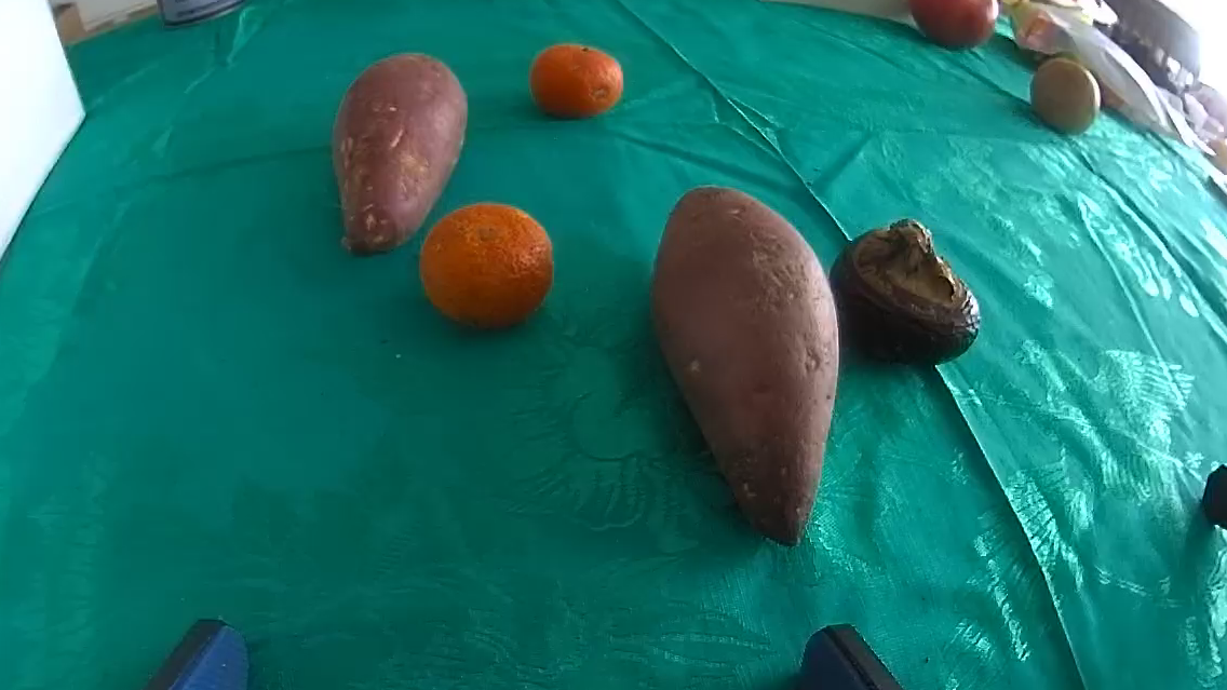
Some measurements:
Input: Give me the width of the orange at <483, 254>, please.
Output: 1.2 inches.
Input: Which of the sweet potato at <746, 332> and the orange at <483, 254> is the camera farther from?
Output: The orange.
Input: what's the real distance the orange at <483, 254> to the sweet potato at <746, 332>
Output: 2.4 inches.
